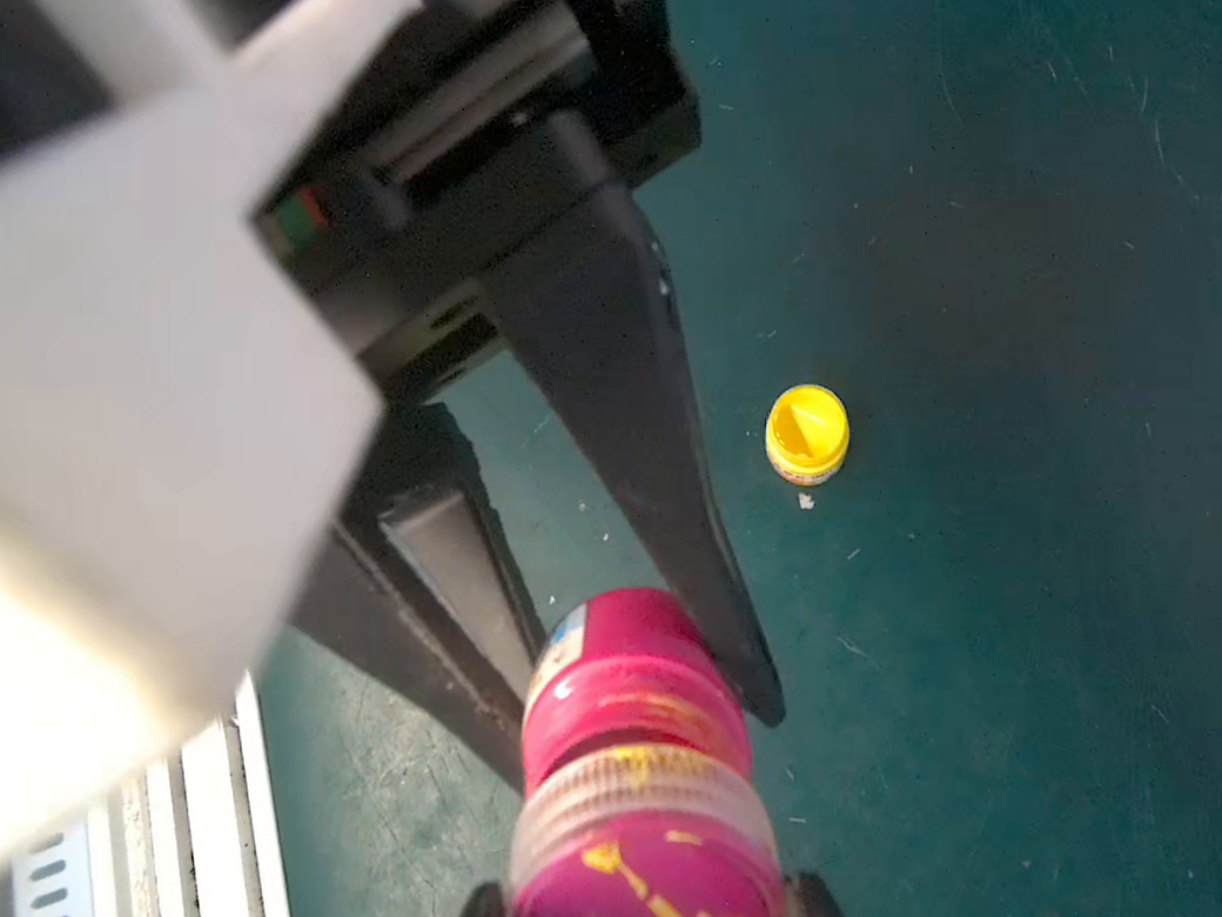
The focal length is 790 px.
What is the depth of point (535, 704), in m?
0.118
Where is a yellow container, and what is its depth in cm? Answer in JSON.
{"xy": [805, 439], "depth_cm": 32.5}
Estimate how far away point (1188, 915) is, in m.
0.280
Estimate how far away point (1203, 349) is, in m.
0.328
